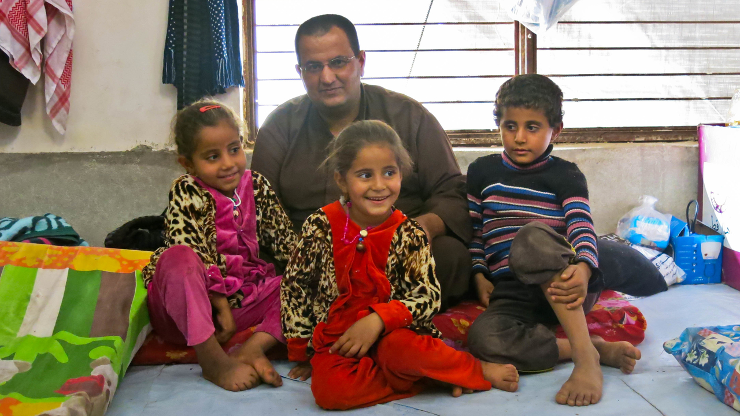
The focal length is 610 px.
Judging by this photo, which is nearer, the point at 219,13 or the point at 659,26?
the point at 219,13

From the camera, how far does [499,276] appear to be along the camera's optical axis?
80.7 inches

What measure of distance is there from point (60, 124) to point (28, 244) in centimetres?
103

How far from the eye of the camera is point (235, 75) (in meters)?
3.03

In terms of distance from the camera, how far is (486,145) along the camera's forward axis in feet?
11.2

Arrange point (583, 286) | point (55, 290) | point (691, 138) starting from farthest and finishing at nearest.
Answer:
point (691, 138), point (55, 290), point (583, 286)

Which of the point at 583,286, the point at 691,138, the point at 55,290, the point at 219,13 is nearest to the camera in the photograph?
the point at 583,286

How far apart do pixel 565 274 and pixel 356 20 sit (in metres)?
2.22

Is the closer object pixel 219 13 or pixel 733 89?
pixel 219 13

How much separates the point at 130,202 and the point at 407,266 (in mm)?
1933

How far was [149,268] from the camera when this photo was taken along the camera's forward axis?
198 cm

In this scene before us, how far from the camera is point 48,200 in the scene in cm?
310

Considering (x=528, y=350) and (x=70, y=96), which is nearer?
(x=528, y=350)

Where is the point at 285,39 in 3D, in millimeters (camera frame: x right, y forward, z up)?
(-471, 3369, 940)

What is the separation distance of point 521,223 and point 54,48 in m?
2.38

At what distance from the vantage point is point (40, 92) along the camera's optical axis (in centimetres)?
305

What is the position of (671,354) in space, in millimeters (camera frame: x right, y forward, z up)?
(937, 1884, -456)

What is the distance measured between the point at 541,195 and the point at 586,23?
6.22 feet

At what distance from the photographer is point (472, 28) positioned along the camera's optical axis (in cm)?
346

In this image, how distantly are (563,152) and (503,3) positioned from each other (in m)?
0.82

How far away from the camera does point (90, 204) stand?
3.12m

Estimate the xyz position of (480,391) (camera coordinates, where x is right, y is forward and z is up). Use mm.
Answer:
(310, 1696, -514)

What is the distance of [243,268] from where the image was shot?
6.64ft
